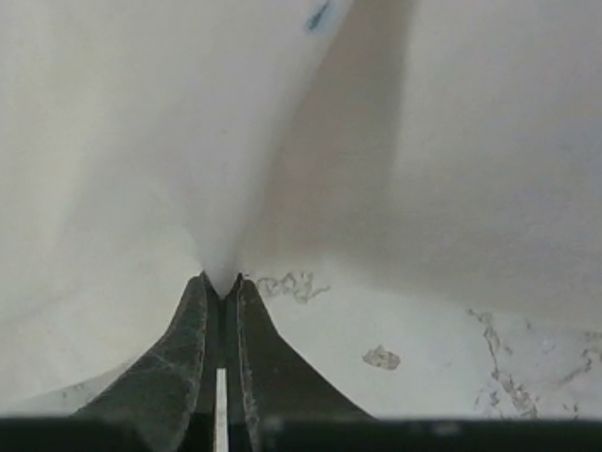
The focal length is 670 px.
Prompt: Work out how far the surface at (555, 287) is from the camera's viewpoint. No need to be exact.
Response: About 15 cm.

Prompt: What's the camera's distance to the surface at (415, 244)? No need to be exact.
Response: About 17 cm.

Prompt: which one closer to camera, the surface at (341, 169) or the surface at (14, 127)?
Response: The surface at (341, 169).

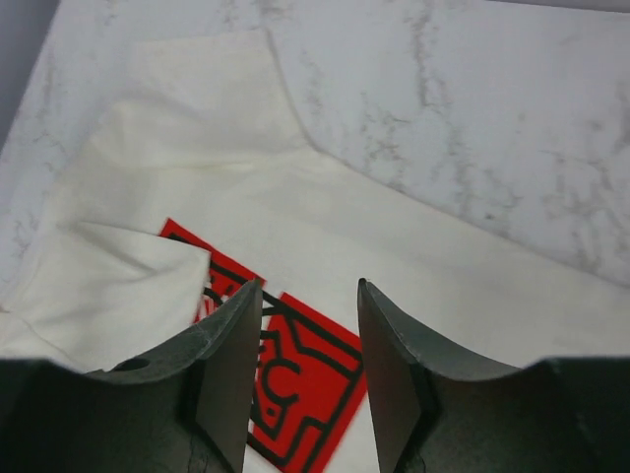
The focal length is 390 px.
Prompt: Work out how far the surface at (292, 440) is from the camera's viewpoint. No need to be exact.
Response: About 32 cm.

Prompt: What's the camera's distance to the surface at (543, 244)? No need to be exact.
Response: About 28 cm.

